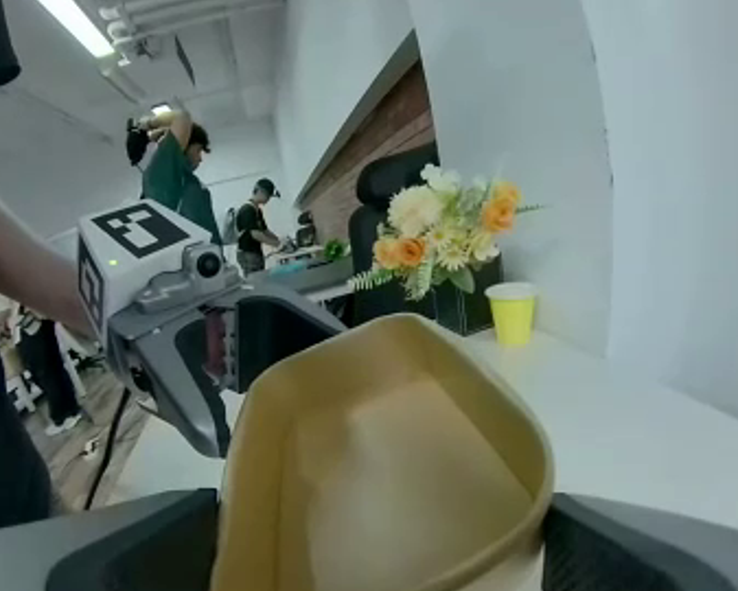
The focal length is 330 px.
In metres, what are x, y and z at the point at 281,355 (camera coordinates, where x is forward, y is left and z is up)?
(0.243, 0.066, -0.044)

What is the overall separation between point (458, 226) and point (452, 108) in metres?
0.335

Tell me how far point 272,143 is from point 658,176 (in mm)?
5159

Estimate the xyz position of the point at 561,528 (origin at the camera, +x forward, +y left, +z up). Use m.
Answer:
(0.060, -0.046, -0.053)

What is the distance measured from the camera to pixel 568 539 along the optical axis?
0.188 ft

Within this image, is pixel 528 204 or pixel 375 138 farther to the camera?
pixel 375 138

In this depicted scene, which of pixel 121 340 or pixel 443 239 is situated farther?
pixel 443 239

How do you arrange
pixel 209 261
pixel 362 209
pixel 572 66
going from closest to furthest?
1. pixel 209 261
2. pixel 572 66
3. pixel 362 209

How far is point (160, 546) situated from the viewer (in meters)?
0.052

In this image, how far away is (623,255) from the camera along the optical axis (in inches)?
12.92

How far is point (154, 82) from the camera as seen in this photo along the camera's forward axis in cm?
288.4

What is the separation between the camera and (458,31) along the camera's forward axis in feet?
1.585

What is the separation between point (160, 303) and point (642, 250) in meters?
0.477

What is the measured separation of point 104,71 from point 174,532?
391.1cm

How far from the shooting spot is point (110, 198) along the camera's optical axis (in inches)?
171.20

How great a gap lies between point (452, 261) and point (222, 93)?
15.652 feet

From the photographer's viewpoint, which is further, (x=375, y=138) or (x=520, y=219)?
(x=375, y=138)

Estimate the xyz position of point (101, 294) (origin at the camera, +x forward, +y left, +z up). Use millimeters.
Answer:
(171, 161, 5)

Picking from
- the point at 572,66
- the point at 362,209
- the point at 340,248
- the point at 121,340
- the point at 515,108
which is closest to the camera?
the point at 121,340

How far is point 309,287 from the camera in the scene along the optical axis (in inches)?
51.91

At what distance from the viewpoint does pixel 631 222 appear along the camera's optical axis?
12.67 inches

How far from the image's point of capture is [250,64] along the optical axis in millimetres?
3322

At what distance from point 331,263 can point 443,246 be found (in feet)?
4.734
